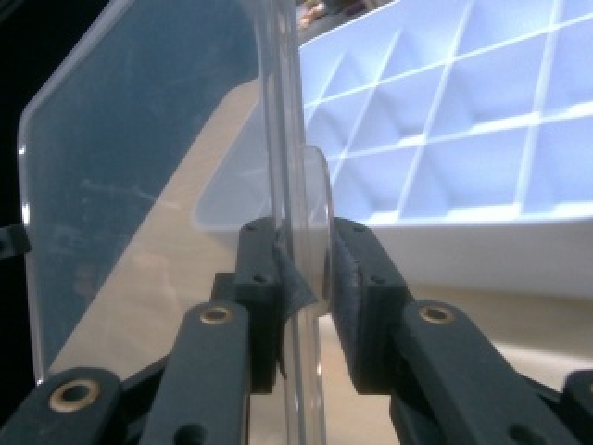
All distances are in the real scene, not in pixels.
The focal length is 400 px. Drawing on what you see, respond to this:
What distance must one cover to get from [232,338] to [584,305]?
0.212m

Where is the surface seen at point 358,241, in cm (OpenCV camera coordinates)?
(1.4, 0.4, 9.3)

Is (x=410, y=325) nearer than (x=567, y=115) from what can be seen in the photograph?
Yes

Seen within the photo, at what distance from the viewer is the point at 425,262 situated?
9.20 inches

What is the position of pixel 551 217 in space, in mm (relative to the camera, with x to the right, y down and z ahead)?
(97, -2, 161)

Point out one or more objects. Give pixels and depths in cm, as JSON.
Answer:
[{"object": "box", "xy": [519, 258], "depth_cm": 19.5}, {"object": "lid", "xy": [151, 167], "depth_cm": 22.9}]

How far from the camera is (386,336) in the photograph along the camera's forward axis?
79 mm

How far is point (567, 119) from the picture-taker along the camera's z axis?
0.200 m

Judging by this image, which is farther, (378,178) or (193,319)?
(378,178)

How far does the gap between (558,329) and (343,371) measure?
12.1 cm

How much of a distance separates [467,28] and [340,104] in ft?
0.363

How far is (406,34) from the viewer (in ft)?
1.131

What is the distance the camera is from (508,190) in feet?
0.821

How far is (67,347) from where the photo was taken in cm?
28.9

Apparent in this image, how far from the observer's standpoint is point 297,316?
0.292ft

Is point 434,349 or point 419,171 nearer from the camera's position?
point 434,349

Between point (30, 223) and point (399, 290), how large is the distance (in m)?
0.340

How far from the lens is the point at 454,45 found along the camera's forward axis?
289 millimetres
